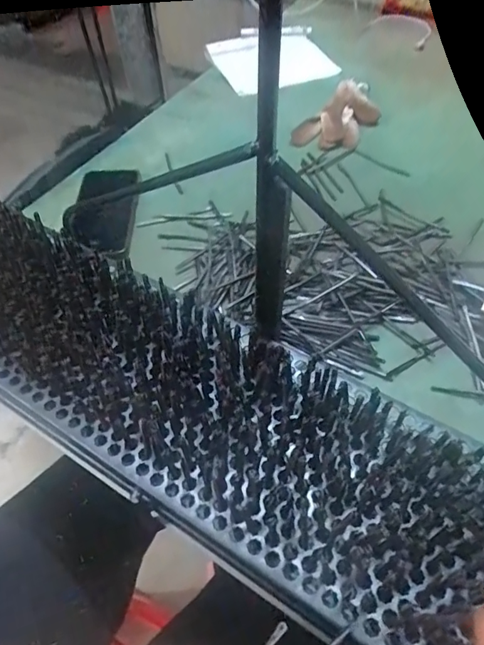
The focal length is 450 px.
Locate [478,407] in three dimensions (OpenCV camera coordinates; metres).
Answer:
(0.212, 0.076, 0.407)

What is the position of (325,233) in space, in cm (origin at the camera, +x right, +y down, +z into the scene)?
(10.0, -10.6, 54.4)

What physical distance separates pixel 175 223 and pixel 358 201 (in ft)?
0.78

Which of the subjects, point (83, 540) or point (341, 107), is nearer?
point (83, 540)

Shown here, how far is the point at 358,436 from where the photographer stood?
0.29 m

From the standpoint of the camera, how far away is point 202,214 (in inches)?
22.71

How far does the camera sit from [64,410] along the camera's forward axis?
312 millimetres

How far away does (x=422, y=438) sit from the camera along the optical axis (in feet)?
0.95

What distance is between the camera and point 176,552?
2.827 feet

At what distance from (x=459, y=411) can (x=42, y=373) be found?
0.35 metres

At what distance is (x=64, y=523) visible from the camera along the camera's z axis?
426mm

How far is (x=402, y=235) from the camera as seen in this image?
54.2 cm

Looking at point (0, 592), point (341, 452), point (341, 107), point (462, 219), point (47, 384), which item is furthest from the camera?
point (341, 107)

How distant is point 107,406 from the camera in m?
0.31

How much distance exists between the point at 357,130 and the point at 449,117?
13.9 centimetres

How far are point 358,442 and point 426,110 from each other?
0.61 meters

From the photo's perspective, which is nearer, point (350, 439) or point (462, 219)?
point (350, 439)

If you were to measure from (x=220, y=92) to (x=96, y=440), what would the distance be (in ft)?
2.29

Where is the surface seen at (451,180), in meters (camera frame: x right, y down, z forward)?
(0.293, -0.200, 0.636)

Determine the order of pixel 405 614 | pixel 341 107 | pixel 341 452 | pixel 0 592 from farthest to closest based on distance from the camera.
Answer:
1. pixel 341 107
2. pixel 0 592
3. pixel 341 452
4. pixel 405 614

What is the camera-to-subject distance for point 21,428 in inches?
42.08

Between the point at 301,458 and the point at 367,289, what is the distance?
0.24m

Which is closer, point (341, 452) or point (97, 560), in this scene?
point (341, 452)
